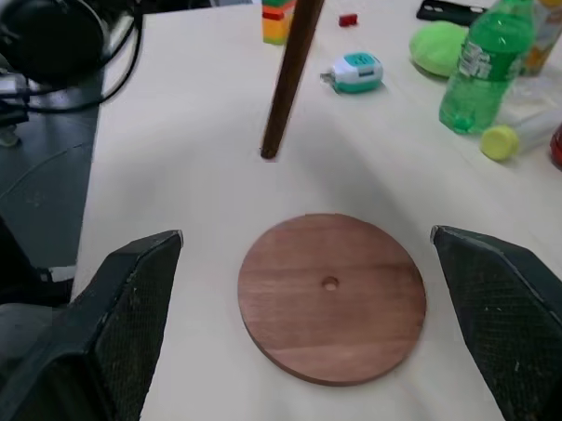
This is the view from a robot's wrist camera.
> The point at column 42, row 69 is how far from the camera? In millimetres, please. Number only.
221
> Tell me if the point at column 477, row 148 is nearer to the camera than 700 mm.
Yes
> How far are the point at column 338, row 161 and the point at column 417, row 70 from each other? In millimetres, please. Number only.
218
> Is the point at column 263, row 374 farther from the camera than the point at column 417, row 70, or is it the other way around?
point at column 417, row 70
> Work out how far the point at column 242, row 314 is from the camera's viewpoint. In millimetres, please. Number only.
258
